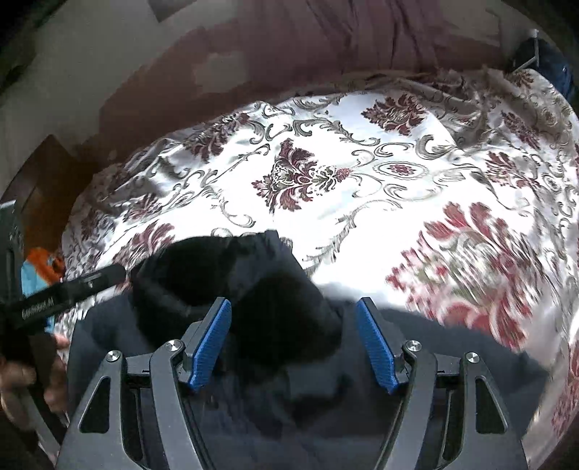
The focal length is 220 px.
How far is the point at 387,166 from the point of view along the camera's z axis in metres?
0.29

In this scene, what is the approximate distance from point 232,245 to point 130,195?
1.826ft

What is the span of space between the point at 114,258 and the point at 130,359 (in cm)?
34.4

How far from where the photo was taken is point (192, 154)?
48.1 centimetres

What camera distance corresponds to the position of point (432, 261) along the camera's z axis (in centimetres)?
15.9

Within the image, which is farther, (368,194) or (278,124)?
(278,124)

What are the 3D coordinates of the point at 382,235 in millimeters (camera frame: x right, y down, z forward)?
(86, -8, 197)

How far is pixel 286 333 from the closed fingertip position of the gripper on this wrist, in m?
0.04

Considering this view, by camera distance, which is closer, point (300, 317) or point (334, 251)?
point (300, 317)

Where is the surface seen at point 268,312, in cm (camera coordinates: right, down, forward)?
(-1.6, 5.0, 15.6)

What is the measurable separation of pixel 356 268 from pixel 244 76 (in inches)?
28.30

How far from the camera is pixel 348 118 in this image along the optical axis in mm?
388

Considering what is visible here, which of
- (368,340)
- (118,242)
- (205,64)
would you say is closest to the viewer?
(368,340)

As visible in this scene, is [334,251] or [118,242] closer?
[334,251]

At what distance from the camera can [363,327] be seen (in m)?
0.10

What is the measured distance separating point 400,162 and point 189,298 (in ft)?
1.12

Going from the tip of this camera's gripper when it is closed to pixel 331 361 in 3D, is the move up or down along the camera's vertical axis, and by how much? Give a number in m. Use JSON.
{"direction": "down", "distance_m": 0.049}

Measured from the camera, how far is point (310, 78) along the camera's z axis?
55.2 cm

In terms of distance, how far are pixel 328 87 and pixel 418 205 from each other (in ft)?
1.60

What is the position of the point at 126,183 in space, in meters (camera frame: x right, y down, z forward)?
(-0.528, -0.196, 0.554)

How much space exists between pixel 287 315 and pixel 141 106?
0.96m

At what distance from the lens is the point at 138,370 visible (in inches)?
2.41

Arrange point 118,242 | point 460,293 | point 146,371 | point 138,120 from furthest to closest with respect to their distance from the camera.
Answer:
1. point 138,120
2. point 118,242
3. point 460,293
4. point 146,371

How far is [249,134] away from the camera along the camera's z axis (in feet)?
1.41

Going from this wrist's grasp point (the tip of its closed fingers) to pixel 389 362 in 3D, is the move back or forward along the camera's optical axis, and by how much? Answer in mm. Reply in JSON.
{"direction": "back", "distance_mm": 60}

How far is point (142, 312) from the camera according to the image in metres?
0.18

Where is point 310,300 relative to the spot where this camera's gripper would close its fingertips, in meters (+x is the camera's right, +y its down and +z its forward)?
(0.013, 0.005, 0.029)
